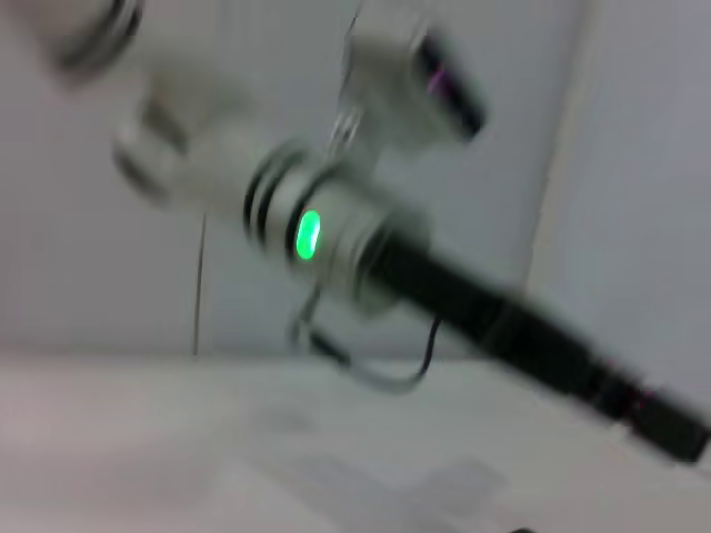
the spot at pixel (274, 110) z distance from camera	69 cm
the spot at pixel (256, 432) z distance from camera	61 cm
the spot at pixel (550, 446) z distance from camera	63 cm
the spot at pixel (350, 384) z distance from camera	73 cm
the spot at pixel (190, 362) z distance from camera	73 cm
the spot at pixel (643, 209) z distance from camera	67 cm
